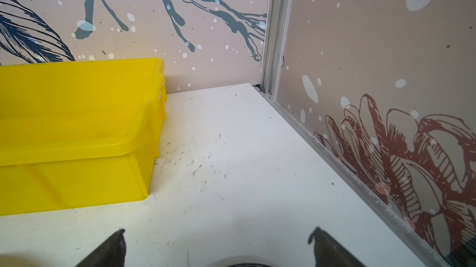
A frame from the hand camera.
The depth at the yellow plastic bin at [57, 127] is 34.9 cm.
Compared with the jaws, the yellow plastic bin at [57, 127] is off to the left.
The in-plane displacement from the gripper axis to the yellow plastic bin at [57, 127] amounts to 30.2 cm to the left and 5.9 cm down.
